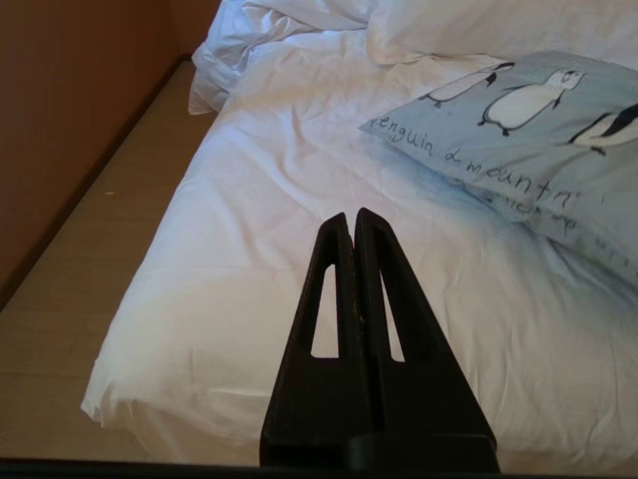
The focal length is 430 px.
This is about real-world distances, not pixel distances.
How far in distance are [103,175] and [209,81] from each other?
0.68m

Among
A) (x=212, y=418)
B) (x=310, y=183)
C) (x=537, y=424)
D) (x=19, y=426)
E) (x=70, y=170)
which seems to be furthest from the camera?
(x=70, y=170)

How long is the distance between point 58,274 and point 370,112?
3.494ft

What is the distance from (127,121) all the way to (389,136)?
159.4 centimetres

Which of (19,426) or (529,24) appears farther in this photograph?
(19,426)

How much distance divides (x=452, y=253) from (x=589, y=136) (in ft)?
0.65

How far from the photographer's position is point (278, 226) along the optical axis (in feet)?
1.94

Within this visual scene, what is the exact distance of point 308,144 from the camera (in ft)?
2.42

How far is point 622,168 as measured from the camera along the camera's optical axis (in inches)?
17.53

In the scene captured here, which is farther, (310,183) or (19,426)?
(19,426)

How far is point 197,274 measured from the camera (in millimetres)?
539

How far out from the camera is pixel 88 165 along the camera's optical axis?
162.2 centimetres

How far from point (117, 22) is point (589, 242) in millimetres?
2024

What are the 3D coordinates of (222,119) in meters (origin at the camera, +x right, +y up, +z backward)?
(-0.190, 0.235, -0.846)

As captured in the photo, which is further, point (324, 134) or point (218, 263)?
point (324, 134)

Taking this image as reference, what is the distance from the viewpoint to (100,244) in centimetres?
137.9

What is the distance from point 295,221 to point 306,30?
2.401 ft

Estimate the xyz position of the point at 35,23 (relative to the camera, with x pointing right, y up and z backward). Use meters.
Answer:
(-0.905, 0.687, -1.361)

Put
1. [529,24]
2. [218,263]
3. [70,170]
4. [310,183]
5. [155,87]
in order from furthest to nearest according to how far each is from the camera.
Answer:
[155,87]
[70,170]
[529,24]
[310,183]
[218,263]

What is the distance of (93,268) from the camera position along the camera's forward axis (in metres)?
1.30

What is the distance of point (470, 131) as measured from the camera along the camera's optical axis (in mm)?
570

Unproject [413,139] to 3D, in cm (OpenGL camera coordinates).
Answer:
(13.7, 14.6, -63.6)

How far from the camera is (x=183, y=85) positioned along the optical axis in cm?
215.0
